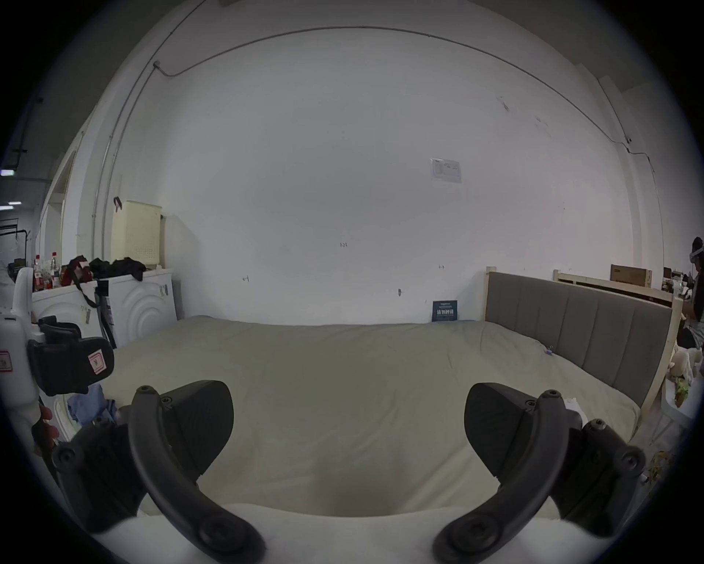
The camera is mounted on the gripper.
<question>Tell me the distance from the viewpoint to the surface at [373, 296]. In m, please.</question>
<answer>1.26</answer>
<question>What's the camera depth reading for the surface at [328, 205]? In m, please.</question>
<answer>1.19</answer>
<question>Find the distance between the surface at [205, 243] and the surface at [373, 296]. In m, please.</question>
<answer>1.22</answer>
<question>Between the surface at [490, 177] and the surface at [342, 100], how far is it? In m, please.</question>
<answer>1.18</answer>
<question>What depth does the camera see the surface at [205, 243] at? In m, please.</question>
<answer>1.22</answer>
